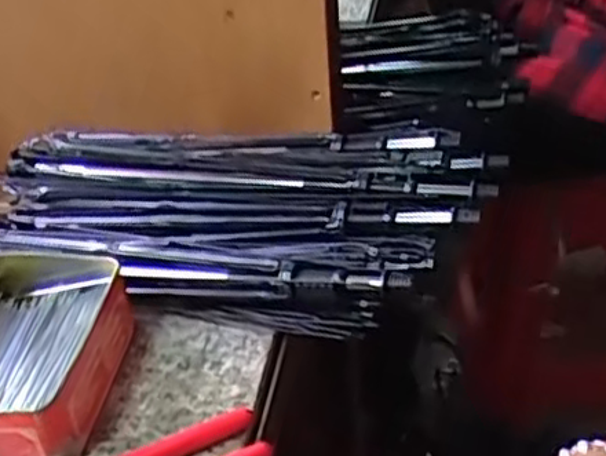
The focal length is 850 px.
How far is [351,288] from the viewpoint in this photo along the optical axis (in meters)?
0.457

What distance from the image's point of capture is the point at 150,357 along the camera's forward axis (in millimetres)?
490

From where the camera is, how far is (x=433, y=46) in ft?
2.123

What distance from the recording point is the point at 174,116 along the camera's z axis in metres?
0.691

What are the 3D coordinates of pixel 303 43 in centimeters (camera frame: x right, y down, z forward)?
(0.0, -13.1, 60.1)

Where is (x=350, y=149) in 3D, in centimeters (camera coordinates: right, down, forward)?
(3.1, -5.2, 56.1)

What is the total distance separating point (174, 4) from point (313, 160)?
16.3cm

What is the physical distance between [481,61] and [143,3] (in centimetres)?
25.6

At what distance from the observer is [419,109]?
2.118 feet

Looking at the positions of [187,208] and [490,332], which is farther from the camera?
[490,332]

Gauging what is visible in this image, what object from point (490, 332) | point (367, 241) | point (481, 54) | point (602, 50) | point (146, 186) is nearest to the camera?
point (367, 241)

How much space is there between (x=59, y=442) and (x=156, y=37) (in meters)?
0.333

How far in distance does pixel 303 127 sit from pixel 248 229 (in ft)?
0.511

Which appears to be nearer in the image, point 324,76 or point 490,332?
point 324,76

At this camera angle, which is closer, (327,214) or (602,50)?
(327,214)

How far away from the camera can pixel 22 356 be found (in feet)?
1.559

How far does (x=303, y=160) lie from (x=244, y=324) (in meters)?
0.121

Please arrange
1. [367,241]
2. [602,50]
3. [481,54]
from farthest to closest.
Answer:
[602,50]
[481,54]
[367,241]

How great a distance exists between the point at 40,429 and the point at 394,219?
0.229 metres

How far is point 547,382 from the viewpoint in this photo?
1.648 m

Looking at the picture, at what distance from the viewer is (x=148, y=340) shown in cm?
50.2

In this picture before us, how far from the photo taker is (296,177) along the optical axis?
541mm

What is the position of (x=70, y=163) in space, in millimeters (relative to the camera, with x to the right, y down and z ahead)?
(-160, -45, 579)
